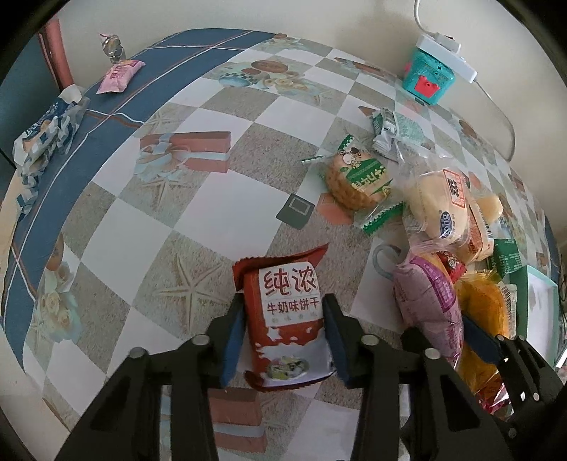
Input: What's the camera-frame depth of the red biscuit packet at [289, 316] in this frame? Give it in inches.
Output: I'd say 4.1 inches.
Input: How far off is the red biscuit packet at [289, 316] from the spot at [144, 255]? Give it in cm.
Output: Close to 10.5 centimetres.
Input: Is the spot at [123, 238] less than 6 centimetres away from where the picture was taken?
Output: No
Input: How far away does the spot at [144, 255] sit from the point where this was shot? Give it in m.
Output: That's 0.128 metres.
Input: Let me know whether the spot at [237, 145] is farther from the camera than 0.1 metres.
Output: Yes
